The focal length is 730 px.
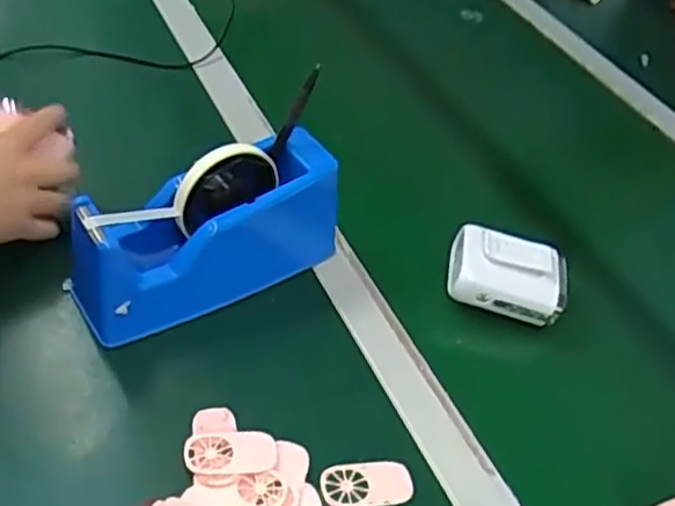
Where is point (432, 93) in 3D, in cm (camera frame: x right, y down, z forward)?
(14.0, -23.8, 111.2)

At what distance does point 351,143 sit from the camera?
1.203m

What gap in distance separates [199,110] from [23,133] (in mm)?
373

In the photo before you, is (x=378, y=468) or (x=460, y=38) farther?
(x=460, y=38)

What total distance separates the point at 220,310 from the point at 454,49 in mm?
618

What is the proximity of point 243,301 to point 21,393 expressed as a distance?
17.6 centimetres

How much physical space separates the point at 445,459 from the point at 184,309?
0.689 ft

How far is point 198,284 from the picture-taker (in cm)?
52.3

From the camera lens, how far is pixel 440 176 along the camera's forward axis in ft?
4.057

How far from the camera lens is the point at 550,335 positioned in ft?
2.011

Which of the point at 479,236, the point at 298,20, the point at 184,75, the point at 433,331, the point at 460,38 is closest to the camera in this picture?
the point at 479,236

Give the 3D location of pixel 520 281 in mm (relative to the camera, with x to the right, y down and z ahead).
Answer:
(136, 22, 567)

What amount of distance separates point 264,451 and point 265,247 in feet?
0.514

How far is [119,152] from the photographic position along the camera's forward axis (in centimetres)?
90.4

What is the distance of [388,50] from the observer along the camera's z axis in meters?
1.085

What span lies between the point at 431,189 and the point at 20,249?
0.825 meters

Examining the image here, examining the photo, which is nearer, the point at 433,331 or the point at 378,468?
the point at 378,468

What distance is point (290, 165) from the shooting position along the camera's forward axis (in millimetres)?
553

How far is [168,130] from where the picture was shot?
0.888 metres

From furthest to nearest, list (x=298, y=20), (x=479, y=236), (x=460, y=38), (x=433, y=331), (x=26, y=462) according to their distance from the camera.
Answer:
(x=298, y=20), (x=460, y=38), (x=433, y=331), (x=479, y=236), (x=26, y=462)

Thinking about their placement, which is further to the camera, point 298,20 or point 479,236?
point 298,20

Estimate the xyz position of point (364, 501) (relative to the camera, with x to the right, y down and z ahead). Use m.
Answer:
(0.016, 0.157, 0.463)

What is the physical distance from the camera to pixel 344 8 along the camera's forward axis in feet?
3.705
